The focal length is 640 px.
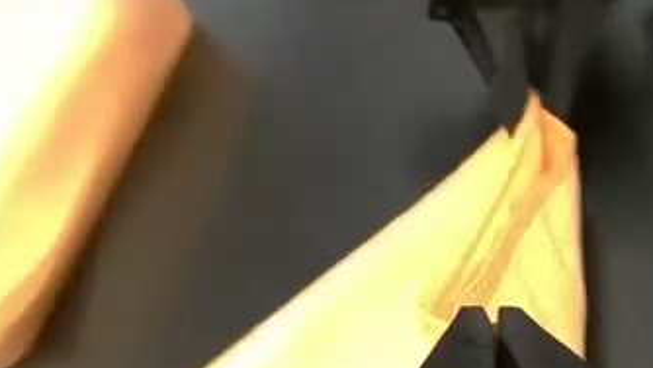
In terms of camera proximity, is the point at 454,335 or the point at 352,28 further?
the point at 352,28

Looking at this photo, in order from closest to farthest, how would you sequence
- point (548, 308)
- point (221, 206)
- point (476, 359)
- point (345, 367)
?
point (476, 359) < point (548, 308) < point (345, 367) < point (221, 206)

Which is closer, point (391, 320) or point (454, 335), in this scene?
point (454, 335)

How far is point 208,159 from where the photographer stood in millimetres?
347

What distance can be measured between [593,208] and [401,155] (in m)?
0.092

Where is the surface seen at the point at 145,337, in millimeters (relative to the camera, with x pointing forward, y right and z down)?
(300, -81, 70)

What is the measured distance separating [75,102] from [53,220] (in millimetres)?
60

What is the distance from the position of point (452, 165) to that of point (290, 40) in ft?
0.464

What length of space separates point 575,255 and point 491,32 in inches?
3.63

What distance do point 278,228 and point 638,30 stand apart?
0.187 meters

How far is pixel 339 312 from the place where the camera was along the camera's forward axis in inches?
9.97

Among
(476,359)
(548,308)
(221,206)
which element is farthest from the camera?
(221,206)

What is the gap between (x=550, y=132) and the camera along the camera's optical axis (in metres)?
0.238

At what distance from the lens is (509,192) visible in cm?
23.1

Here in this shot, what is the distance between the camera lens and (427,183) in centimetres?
27.8

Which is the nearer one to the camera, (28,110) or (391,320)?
(391,320)

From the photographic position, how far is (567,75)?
0.237 meters

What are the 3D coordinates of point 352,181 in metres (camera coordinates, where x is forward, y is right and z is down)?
(0.297, 0.013, -0.001)

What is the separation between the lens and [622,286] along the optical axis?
0.701 feet

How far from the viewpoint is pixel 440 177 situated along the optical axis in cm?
27.6

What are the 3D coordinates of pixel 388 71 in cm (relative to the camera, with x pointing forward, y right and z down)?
(32.6, 3.2, -5.7)

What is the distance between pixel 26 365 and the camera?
32.3cm

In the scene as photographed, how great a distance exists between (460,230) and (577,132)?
69mm
